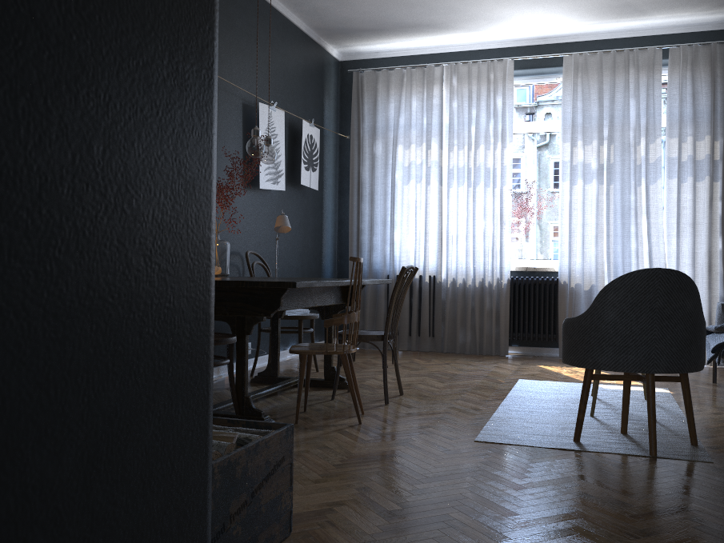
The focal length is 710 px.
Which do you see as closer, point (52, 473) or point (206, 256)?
point (52, 473)

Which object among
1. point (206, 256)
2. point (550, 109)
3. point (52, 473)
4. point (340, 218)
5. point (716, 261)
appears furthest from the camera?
point (340, 218)

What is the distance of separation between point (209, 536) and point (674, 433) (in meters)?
2.71

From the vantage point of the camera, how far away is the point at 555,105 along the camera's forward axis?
6866 millimetres

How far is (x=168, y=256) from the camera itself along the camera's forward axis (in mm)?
1337

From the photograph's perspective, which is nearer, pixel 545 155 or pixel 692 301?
pixel 692 301

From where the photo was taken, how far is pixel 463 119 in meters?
6.75

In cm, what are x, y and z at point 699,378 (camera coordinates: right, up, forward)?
(255, -81, 535)

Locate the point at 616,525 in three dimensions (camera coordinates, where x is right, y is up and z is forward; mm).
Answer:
(789, -789, 2196)

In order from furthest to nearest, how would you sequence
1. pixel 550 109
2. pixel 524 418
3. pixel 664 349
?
pixel 550 109 > pixel 524 418 > pixel 664 349

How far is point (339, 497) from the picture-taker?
2441 mm

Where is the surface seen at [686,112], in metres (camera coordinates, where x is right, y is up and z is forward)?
(2.80, 1.37, 6.11)

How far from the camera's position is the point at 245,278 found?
405 cm

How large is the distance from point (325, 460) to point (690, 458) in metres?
1.54

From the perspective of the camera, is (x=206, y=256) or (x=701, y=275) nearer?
(x=206, y=256)

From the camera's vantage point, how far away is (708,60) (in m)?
6.10

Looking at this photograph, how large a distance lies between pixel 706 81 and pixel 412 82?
263cm

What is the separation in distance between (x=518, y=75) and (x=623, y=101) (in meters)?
1.11

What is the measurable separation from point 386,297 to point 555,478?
4398mm

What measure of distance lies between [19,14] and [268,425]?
4.57 feet

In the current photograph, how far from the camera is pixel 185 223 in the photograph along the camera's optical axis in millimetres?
1390

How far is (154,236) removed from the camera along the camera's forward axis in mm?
1296

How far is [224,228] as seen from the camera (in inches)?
202
